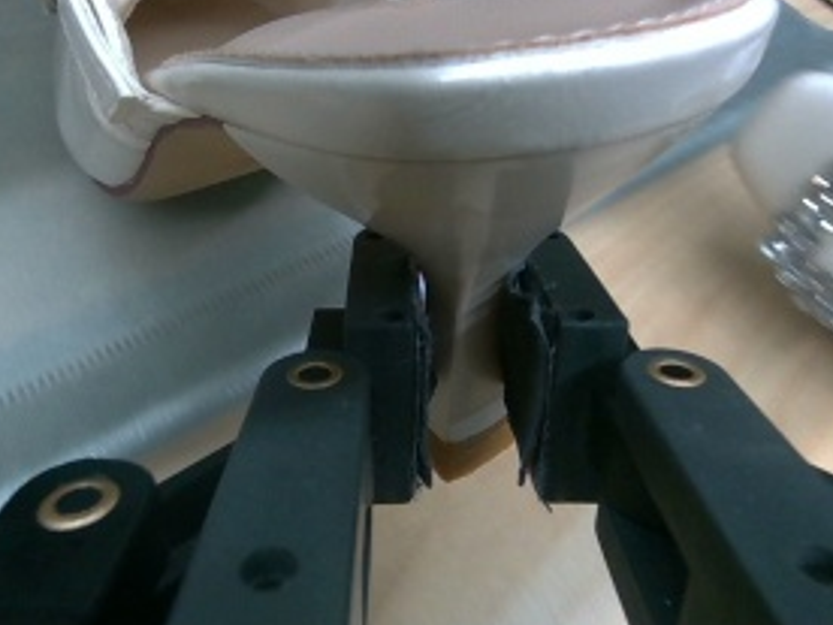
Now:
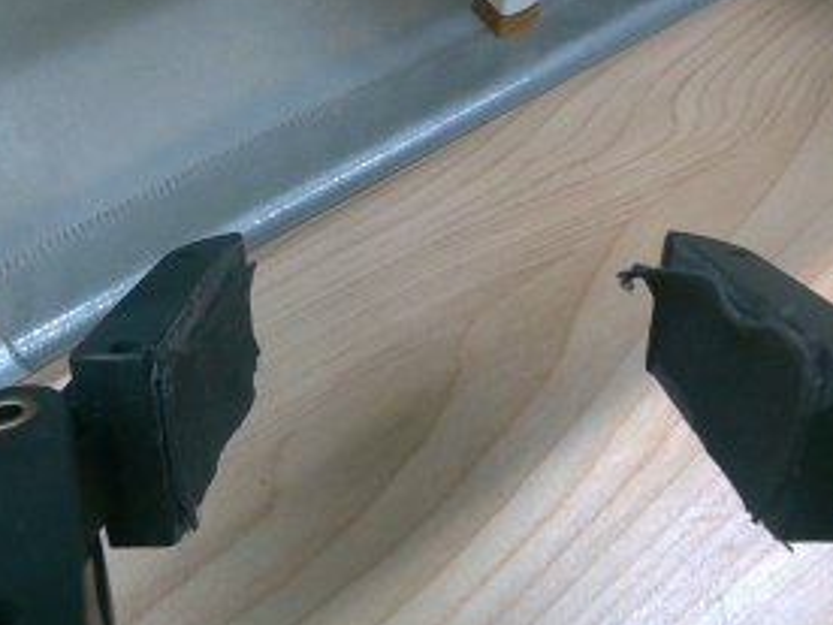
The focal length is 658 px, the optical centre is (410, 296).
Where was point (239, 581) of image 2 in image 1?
out of view
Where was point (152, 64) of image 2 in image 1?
out of view
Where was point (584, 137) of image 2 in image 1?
hidden
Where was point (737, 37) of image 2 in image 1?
hidden
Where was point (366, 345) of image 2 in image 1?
out of view
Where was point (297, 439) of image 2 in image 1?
out of view
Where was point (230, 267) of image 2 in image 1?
on the gripper
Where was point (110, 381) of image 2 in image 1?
on the gripper
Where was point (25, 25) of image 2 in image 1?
out of view
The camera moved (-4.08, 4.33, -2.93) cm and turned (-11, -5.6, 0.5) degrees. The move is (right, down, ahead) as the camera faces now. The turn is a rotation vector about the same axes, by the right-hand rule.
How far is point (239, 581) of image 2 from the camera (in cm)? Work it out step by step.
Match in image 1: out of view, so can't triangulate
Estimated depth ≈ 14.5 cm
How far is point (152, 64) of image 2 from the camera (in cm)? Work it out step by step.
Match in image 1: out of view, so can't triangulate
Estimated depth ≈ 19.2 cm
